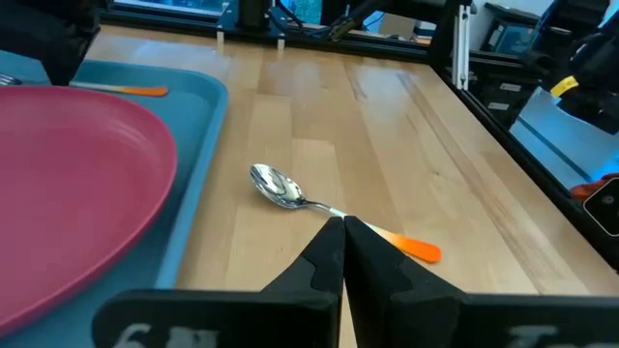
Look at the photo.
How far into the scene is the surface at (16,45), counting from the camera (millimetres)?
253 millimetres or so.
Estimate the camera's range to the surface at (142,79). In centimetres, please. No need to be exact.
The surface at (142,79) sits about 38 centimetres away.
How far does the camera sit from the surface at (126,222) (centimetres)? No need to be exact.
Roughly 22 centimetres.
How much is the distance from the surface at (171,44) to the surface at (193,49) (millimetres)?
Best guess: 38 millimetres.
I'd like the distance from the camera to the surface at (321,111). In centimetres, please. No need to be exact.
41 centimetres, roughly.
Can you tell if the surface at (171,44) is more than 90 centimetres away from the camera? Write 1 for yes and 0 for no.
0
